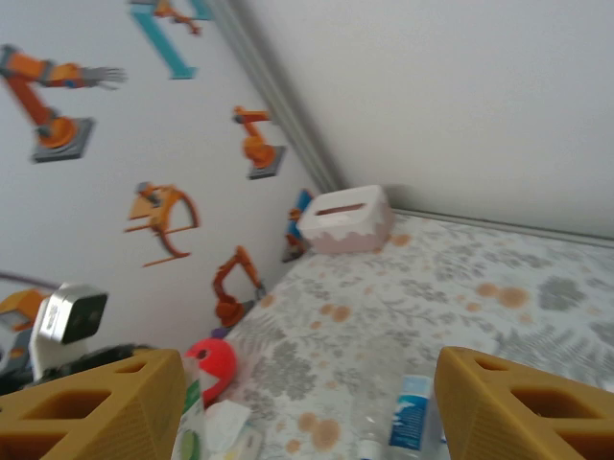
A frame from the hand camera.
Find the distance between the surface at (x=534, y=68) and the camera. I need it in cm. No need to be exact.
49 cm.
Which is nearer to the camera, would you say: the surface at (x=344, y=84) or the surface at (x=242, y=232)?
The surface at (x=344, y=84).
what's the real distance the surface at (x=242, y=232) to the surface at (x=405, y=138)
I need it in cm. No need to be exact.
43 cm.
Measure the surface at (x=593, y=53) to the surface at (x=328, y=232), straight line. I need it in cm. No need to be exact.
52 cm.
Is the surface at (x=51, y=126) set back farther from the camera than the surface at (x=593, y=53)? Answer yes or no.
Yes.
